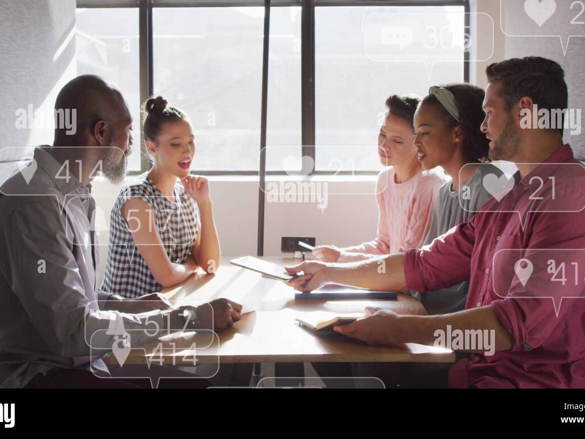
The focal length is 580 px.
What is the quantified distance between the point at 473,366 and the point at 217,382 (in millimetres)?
675

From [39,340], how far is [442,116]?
4.71 feet

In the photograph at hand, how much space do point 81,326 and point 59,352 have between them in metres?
0.09

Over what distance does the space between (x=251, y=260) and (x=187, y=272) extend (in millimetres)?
238

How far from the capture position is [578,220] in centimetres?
129

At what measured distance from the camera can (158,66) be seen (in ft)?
11.8

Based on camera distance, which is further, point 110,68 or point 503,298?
point 110,68

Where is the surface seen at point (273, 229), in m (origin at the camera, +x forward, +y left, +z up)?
(3.34, 0.11, -0.06)

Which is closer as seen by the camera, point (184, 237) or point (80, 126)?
point (80, 126)

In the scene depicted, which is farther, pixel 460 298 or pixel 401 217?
pixel 401 217

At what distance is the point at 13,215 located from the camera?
1.31 meters

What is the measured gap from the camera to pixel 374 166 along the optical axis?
11.4 feet

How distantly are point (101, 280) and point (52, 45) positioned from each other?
1739 millimetres

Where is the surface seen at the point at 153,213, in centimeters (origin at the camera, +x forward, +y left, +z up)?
(216, 52, 2)

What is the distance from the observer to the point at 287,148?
357 cm

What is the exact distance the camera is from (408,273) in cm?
185

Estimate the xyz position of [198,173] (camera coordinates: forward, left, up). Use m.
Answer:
(3.60, 0.58, 0.28)

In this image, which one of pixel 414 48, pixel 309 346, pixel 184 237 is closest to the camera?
pixel 309 346

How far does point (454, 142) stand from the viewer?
201cm

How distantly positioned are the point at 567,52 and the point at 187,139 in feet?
4.49

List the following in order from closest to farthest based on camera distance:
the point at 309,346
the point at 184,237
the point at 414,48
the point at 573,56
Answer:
the point at 309,346, the point at 573,56, the point at 184,237, the point at 414,48

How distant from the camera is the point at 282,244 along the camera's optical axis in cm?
334
